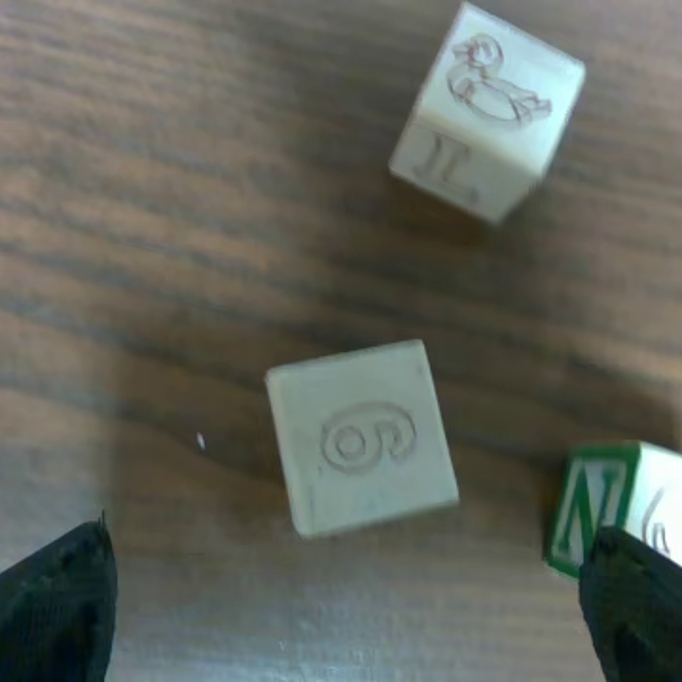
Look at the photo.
- If the photo were mistakenly rotated 180 degrees and then flipped left-to-right, which side of centre would the red line drawing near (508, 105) be on, left or right?
- Right.
- Suppose the picture is rotated 270 degrees counterclockwise. Is the red line drawing then in the bottom or top half?
- Bottom.
